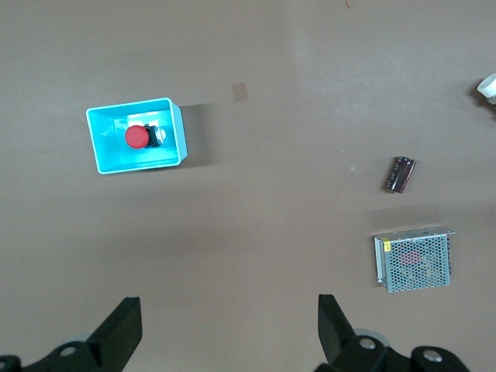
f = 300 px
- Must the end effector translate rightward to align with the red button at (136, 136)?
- No
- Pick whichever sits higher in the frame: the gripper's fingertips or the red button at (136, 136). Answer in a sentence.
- In the frame, the red button at (136, 136) appears higher than the gripper's fingertips.
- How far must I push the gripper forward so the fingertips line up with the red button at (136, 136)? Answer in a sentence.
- Depth-wise, along the approach, the red button at (136, 136) lies in front of the fingers by 0.332 m.
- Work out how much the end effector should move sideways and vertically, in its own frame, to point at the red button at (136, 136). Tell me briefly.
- Shift 0.174 m left and 0.120 m up.
